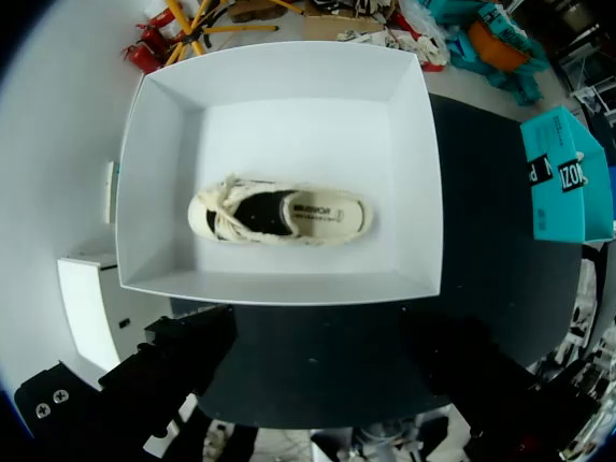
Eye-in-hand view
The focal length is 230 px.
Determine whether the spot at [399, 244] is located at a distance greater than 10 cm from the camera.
Yep
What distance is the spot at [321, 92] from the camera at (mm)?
326 mm
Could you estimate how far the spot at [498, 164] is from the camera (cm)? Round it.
33 cm
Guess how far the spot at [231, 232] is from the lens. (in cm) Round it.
27 cm
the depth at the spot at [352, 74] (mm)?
269 mm
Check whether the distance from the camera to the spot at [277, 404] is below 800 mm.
Yep
